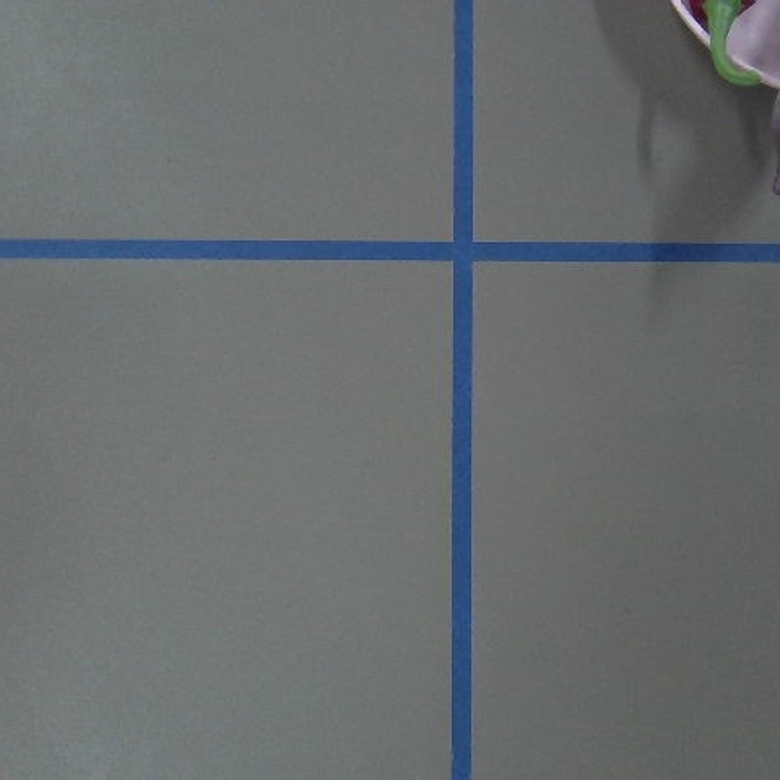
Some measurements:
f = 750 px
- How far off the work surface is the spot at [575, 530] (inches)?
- Its height is 0.0 inches.
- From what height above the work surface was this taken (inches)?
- The camera is at 15.4 inches.
